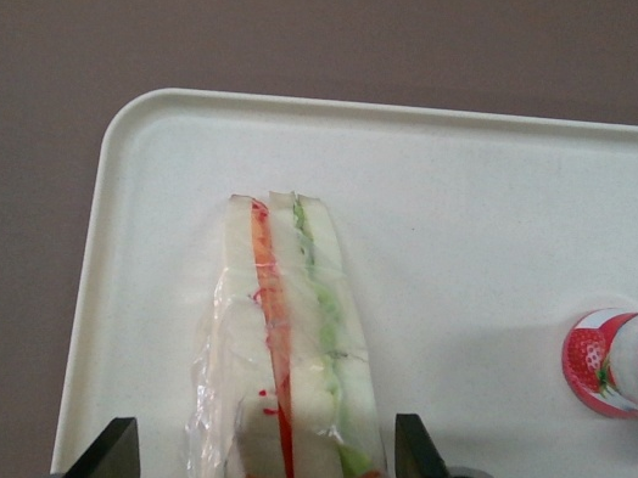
Q1. How far is the sandwich at pixel <285, 367> away from the surface at <535, 211>?
A1. about 17.1 centimeters

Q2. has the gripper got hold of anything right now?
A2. No, its fingers are open with a visible gap on either side of the sandwich.

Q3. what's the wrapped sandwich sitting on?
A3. an off-white tray

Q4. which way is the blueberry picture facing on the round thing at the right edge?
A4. it's a strawberry picture, not blueberry

